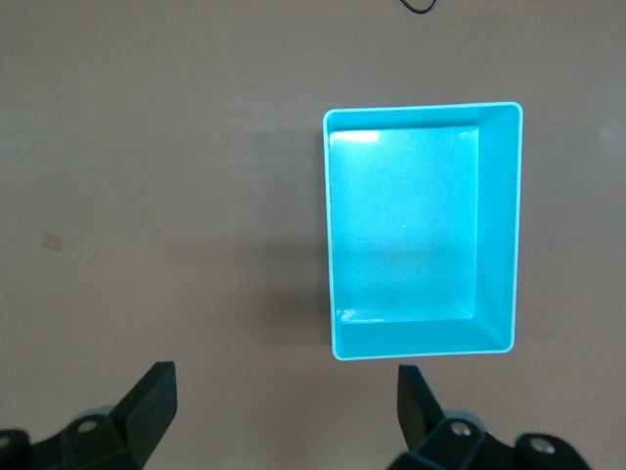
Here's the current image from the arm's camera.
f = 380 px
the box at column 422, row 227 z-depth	0.57m.
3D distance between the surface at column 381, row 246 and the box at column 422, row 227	0.07m.
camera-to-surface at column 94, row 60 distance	0.54m.
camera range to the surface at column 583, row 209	0.57m.
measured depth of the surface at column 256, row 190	0.56m.
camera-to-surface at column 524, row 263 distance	0.58m.
